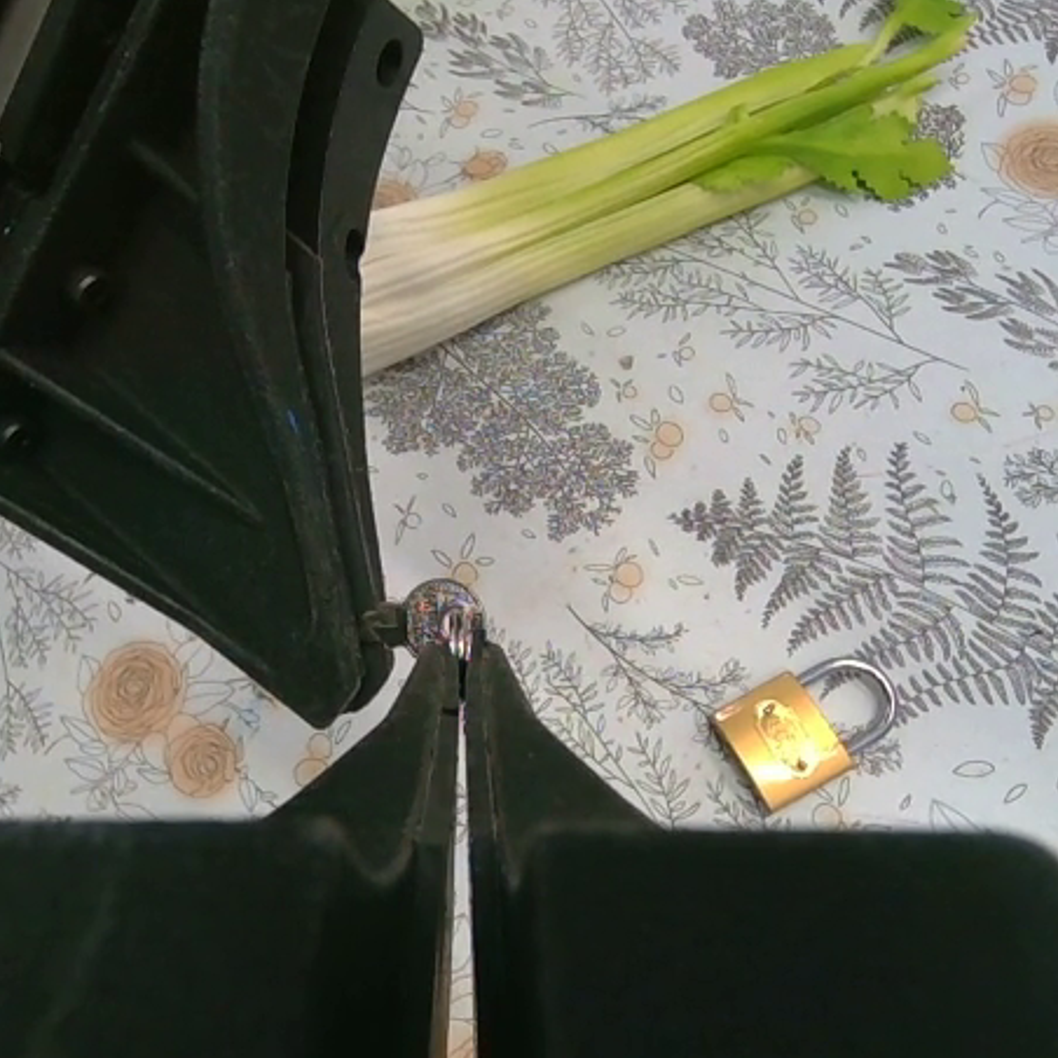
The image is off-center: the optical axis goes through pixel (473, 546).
Input: Give the 3D coordinates of the small brass padlock relative to the camera origin, in mm, with the axis convention x right, y up, z backward.
Output: 96, -59, -297
